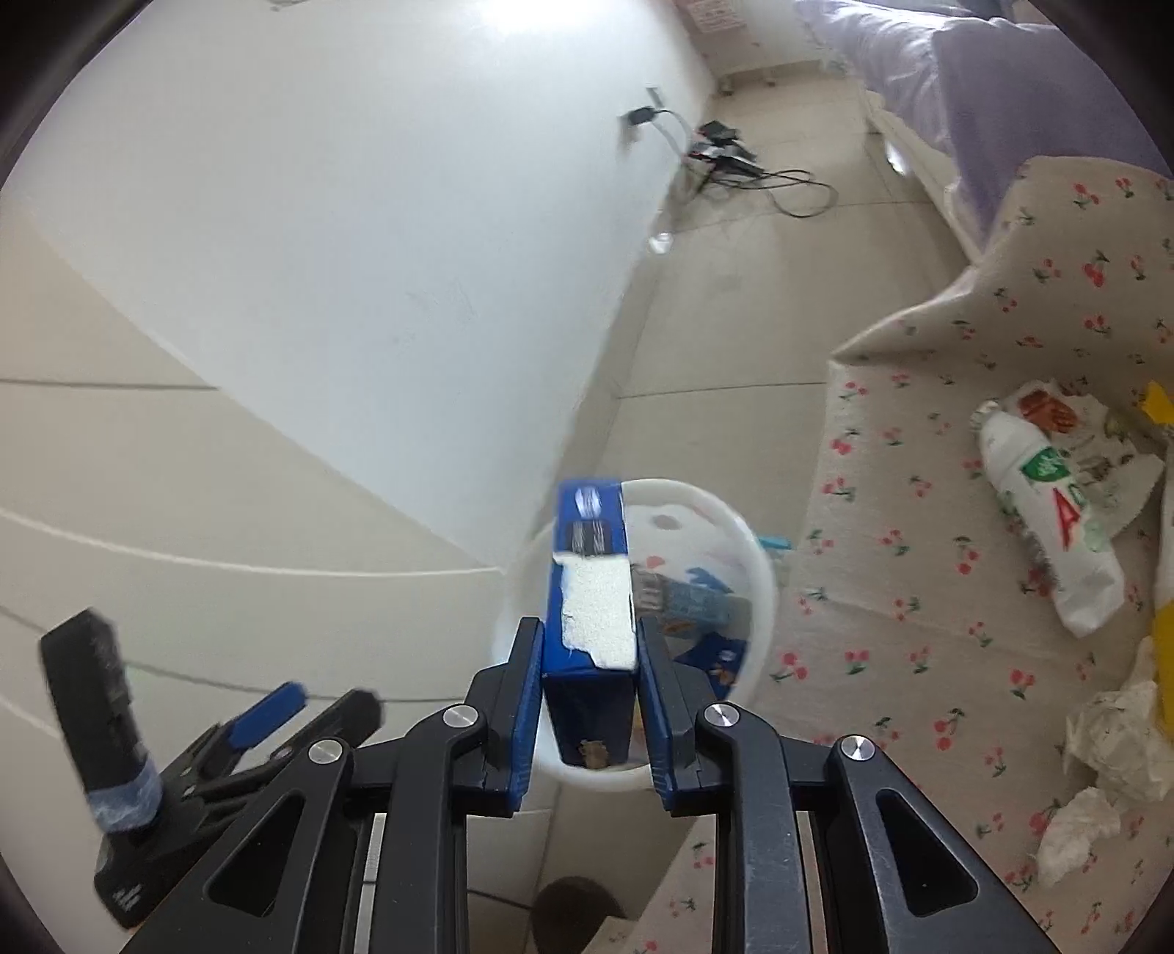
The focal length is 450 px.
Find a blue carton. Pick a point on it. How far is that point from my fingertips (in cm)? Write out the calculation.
Where the fingertips would meet: at (594, 641), depth ≈ 12.9 cm
Blue carton: at (588, 700), depth ≈ 10.6 cm
Ahead = object depth - fingertip depth = 10.6 - 12.9 = -2.3 cm
Right of the fingertips ≈ -0.2 cm
Down from the fingertips ≈ 0.9 cm
Distance = sqrt(ahead^2 + right^2 + down^2) = sqrt((-2.3)^2 + (-0.2)^2 + 0.9^2) = 2.5 cm
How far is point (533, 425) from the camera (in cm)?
65.3
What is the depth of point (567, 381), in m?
0.711
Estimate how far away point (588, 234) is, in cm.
73.5
